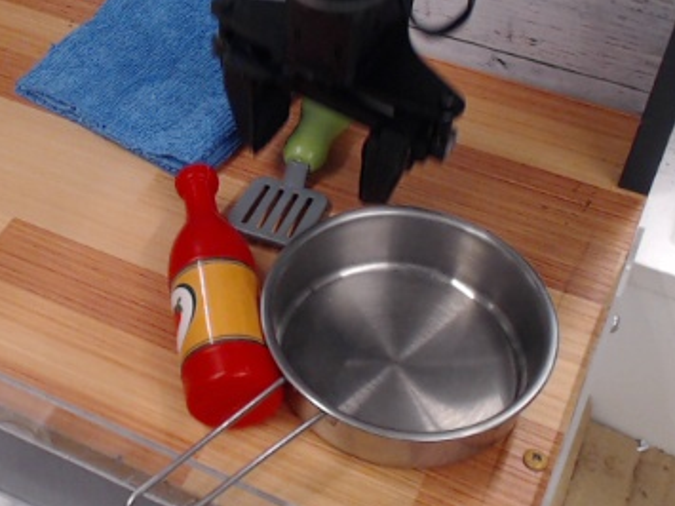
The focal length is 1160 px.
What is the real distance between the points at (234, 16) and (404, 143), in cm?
7.9
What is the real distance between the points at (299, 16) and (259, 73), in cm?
4.6
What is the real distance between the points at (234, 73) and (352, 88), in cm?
5.2
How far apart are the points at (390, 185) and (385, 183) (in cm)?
0.2
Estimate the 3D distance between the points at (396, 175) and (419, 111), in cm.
3.3
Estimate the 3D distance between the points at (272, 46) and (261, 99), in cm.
3.6
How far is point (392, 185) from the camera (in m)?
0.44
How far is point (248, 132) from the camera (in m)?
0.47
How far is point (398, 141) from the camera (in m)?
0.41
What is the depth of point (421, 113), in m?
0.41
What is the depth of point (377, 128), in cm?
42.3
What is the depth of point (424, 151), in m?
0.42
